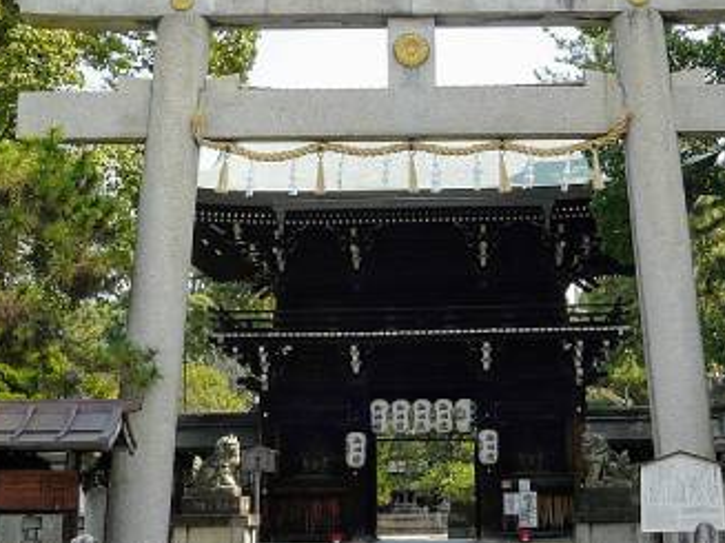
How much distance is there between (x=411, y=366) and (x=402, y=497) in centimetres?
1765

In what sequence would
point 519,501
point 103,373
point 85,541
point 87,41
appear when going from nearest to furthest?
point 85,541 → point 103,373 → point 87,41 → point 519,501

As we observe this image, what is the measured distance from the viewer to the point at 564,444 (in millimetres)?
21112

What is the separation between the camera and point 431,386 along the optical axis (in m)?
21.6

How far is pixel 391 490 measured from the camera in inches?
1477

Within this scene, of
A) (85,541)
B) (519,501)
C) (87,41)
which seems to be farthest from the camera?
(519,501)

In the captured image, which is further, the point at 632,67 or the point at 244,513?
the point at 244,513

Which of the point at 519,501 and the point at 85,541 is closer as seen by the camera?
the point at 85,541

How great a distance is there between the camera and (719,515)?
889 cm

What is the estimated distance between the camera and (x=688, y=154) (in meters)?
14.7

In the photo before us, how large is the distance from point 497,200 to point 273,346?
5.25 metres

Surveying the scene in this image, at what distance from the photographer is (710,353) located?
14.3m

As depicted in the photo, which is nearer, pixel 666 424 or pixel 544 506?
pixel 666 424

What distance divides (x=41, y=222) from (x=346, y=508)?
41.1ft

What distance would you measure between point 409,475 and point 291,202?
18450 mm

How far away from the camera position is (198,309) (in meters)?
24.9

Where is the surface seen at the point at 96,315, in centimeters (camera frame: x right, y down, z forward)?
(-252, 41, 1034)

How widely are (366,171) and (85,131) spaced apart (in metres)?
10.1

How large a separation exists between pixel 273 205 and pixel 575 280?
6.50 meters

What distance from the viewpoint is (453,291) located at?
2169 cm

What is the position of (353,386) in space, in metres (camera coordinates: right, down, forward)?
(-0.16, 2.29, 21.44)

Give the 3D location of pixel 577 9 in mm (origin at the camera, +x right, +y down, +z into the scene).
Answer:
(2285, -2779, 11070)

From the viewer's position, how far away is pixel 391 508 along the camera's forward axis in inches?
1474
